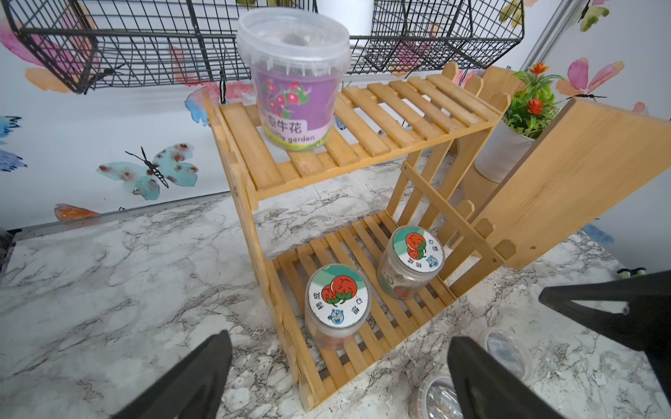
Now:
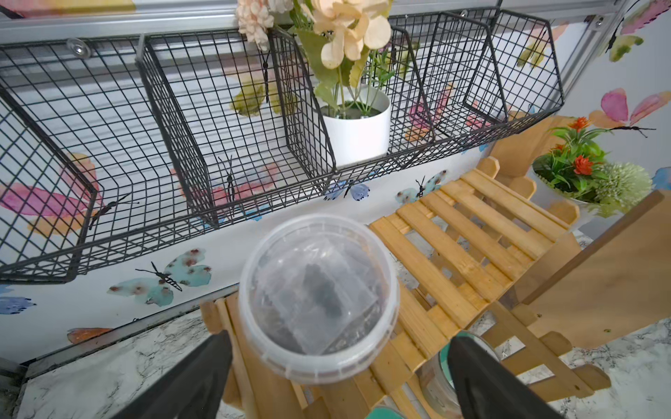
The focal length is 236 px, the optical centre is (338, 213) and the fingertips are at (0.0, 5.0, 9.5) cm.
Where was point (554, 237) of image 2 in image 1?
[487, 118]
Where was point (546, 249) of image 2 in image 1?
[479, 122]
